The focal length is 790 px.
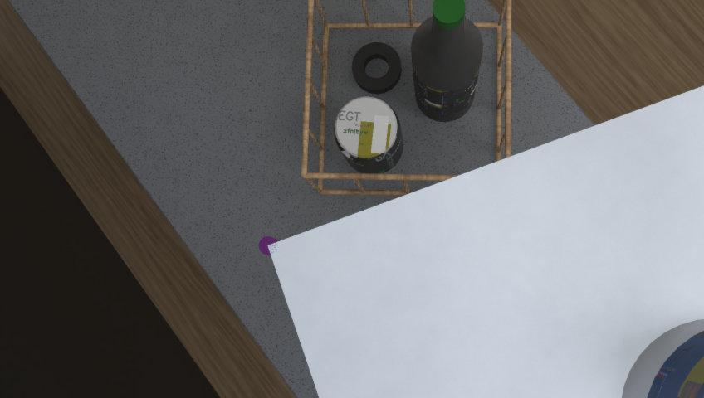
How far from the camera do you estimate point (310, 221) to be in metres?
1.019

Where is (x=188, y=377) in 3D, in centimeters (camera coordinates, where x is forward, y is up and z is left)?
(169.8, -38.2, 34.9)

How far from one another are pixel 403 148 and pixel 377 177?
0.142 m

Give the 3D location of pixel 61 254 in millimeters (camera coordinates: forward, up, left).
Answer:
(1539, -107, 564)

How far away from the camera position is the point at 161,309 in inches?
72.17

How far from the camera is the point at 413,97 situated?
1026mm

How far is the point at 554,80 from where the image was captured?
1010 mm

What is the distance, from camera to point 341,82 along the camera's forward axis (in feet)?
3.407

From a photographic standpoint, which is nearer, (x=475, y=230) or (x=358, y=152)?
(x=475, y=230)

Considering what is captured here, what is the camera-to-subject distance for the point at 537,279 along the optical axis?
36.5cm

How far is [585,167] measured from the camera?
37.0cm

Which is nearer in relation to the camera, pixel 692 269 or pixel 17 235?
pixel 692 269

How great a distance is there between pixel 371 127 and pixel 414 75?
77 millimetres

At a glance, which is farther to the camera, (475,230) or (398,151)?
(398,151)

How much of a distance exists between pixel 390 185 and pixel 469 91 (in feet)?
0.559

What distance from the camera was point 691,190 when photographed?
0.363 metres

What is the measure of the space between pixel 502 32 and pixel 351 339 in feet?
2.423
